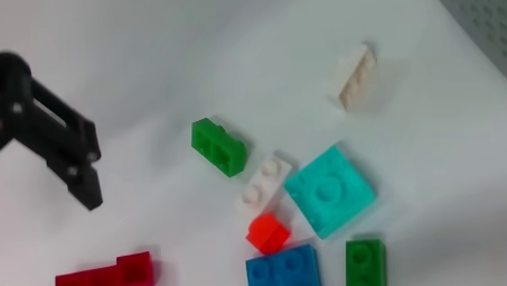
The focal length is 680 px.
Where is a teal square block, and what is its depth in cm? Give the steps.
Location: (332, 191)
Edge pixels: (302, 212), (359, 170)
Apparent span = sqrt((359 - 302)**2 + (212 - 170)**2) = 71 px
Actual span ~ 3.3 cm
Depth = focal length * actual span / apparent span = 680 * 3.3 / 71 = 31.6 cm
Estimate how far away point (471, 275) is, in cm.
28.3
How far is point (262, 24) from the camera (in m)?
0.387
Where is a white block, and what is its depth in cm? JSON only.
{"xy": [268, 180], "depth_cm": 32.5}
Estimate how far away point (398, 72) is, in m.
0.342
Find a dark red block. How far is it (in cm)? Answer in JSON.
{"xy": [104, 280], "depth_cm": 32.6}
